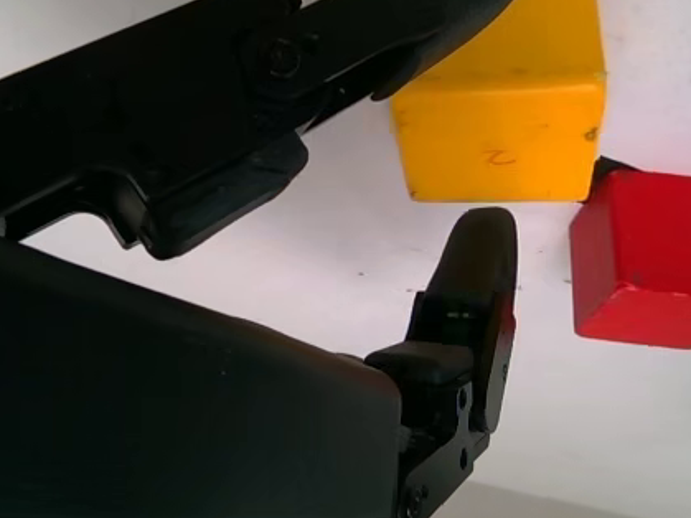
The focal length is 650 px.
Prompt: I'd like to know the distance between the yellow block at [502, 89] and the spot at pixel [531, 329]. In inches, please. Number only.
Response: 10.3

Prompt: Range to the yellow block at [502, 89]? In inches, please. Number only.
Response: 5.6

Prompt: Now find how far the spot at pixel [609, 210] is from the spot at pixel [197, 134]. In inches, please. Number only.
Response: 7.3

